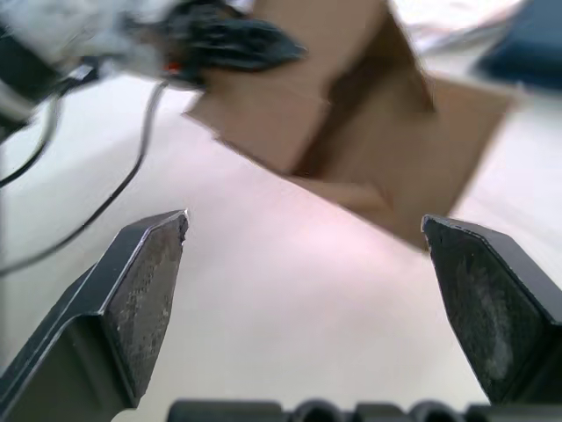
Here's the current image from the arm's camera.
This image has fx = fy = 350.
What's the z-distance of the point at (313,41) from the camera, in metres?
0.180 m
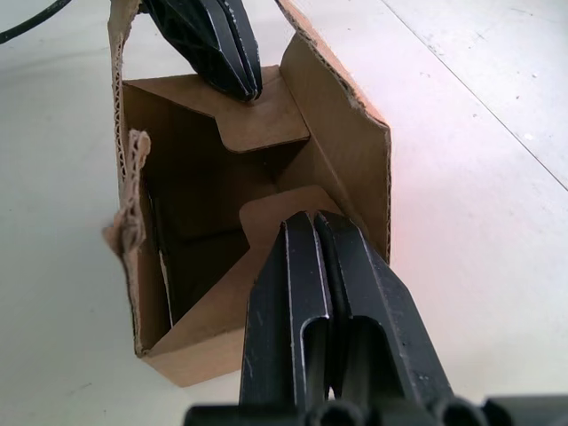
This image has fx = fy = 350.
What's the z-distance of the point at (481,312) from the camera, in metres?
0.153 m
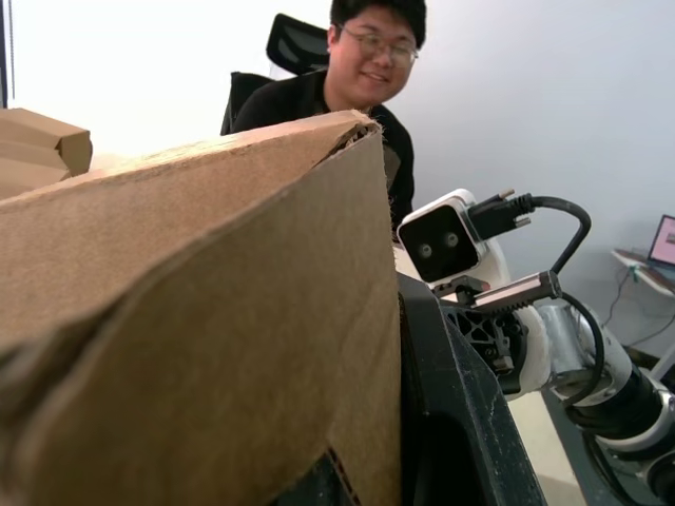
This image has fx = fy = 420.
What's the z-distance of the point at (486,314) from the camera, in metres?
0.206 m
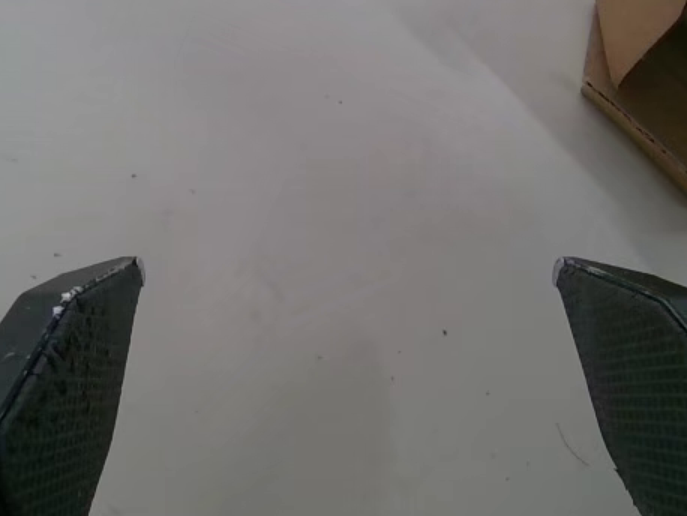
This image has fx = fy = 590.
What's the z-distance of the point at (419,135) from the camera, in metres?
0.163 m
